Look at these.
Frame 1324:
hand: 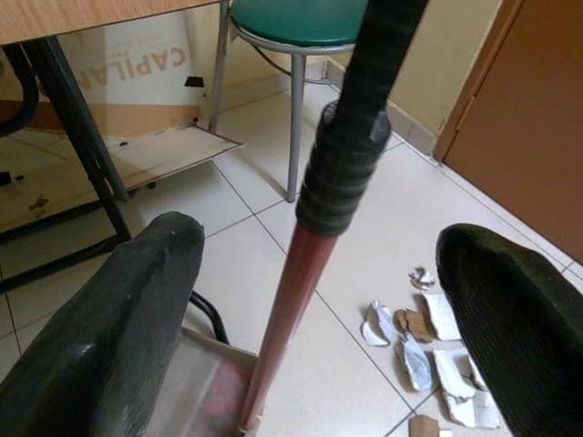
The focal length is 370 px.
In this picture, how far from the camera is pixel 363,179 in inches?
4.4 inches.
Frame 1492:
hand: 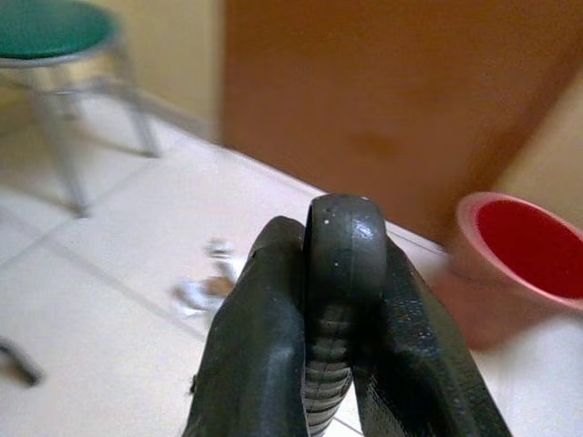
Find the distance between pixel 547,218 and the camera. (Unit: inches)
33.8 inches.
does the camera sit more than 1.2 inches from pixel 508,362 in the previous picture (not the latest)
Yes.
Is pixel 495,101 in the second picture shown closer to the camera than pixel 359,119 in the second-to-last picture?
No.
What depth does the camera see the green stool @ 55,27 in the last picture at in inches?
33.9 inches.
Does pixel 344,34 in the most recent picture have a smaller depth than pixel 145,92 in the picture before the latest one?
Yes.
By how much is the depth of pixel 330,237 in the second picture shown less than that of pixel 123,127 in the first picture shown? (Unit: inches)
39.2 inches.
